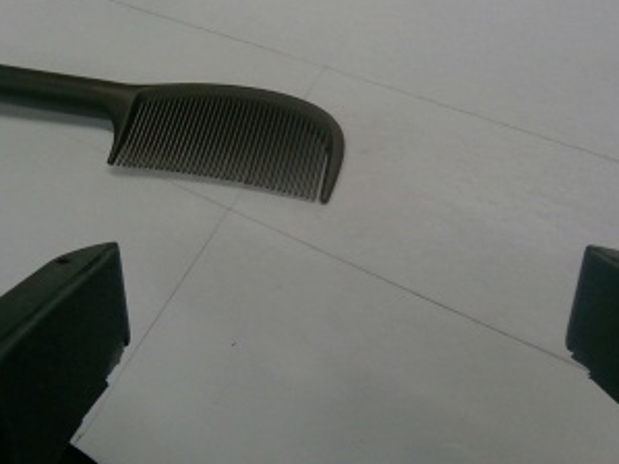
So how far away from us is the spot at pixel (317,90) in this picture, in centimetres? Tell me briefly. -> The camera is separated from the spot at pixel (317,90) by 22.7 cm.
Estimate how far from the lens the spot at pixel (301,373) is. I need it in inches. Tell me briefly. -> Seen from the camera, the spot at pixel (301,373) lies at a depth of 6.6 in.
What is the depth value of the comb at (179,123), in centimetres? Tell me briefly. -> The camera sees the comb at (179,123) at a depth of 21.6 cm.
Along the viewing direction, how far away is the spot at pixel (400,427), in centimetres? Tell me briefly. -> The spot at pixel (400,427) is at a depth of 15.8 cm.
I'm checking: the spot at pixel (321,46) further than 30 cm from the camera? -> no
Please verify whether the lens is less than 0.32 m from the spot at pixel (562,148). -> yes
